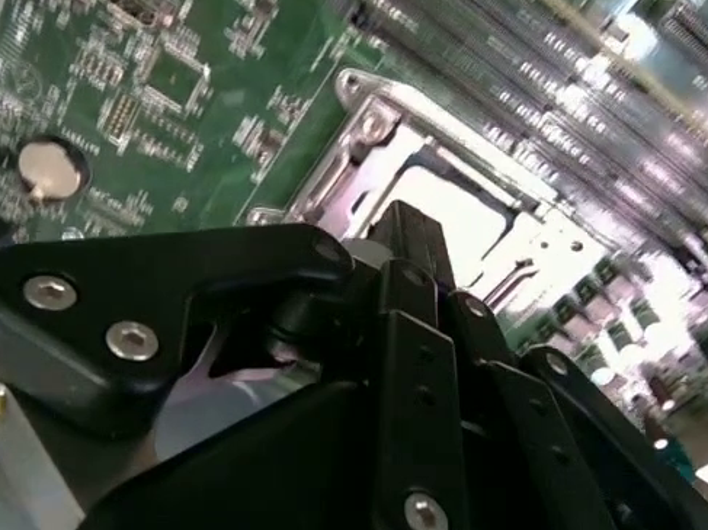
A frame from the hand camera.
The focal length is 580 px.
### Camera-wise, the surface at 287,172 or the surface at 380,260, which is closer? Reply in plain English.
the surface at 380,260

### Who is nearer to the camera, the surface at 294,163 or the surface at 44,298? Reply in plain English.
The surface at 44,298, it seems.

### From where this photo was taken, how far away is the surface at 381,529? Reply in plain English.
Its depth is about 61 mm.

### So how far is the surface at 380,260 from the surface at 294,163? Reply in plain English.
~69 mm

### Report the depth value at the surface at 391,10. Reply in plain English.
Depth: 161 mm.

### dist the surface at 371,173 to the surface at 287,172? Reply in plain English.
Best guess: 29 mm.

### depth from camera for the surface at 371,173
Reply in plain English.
About 182 mm.

